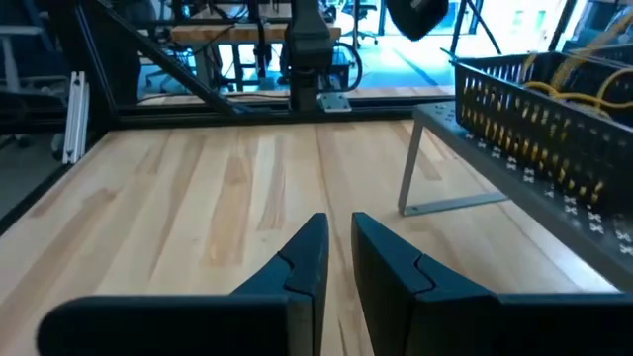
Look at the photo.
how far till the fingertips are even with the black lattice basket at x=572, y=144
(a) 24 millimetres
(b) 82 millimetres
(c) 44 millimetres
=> b
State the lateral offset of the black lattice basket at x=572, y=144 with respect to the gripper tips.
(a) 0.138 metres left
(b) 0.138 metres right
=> b
